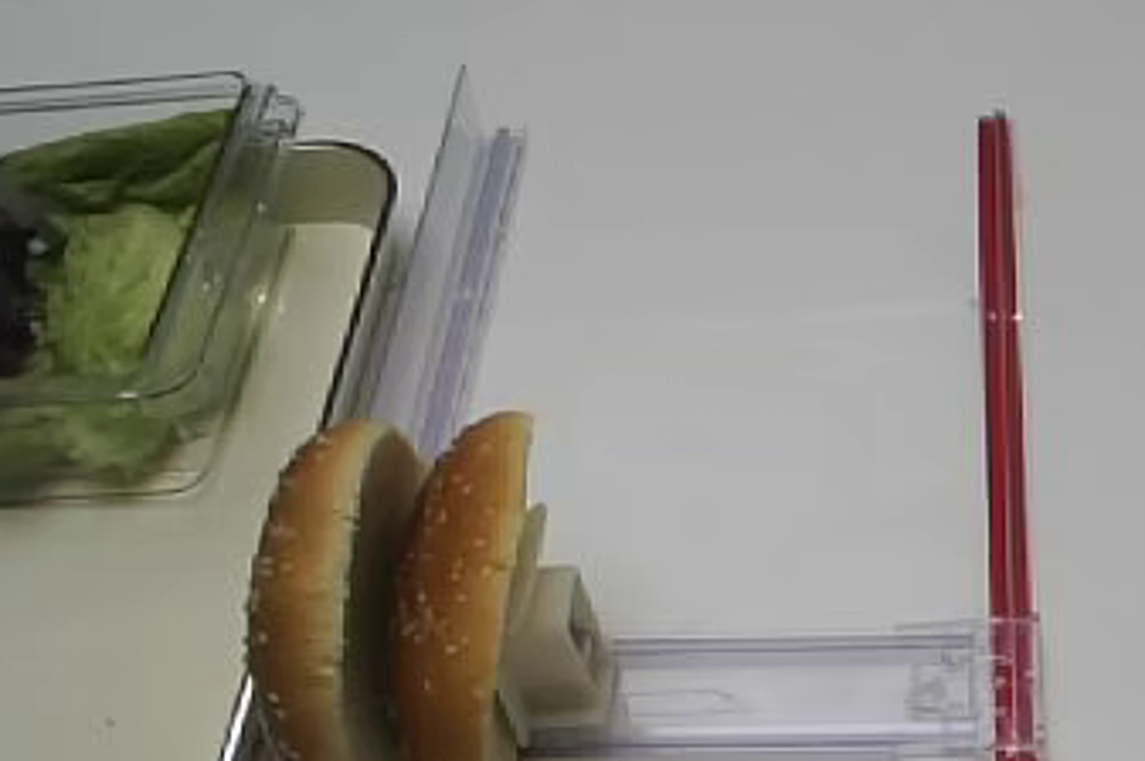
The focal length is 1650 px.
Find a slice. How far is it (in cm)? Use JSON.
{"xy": [338, 518], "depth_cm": 33.7}
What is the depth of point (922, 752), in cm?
39.3
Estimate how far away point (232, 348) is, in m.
0.48
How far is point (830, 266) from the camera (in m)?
0.49
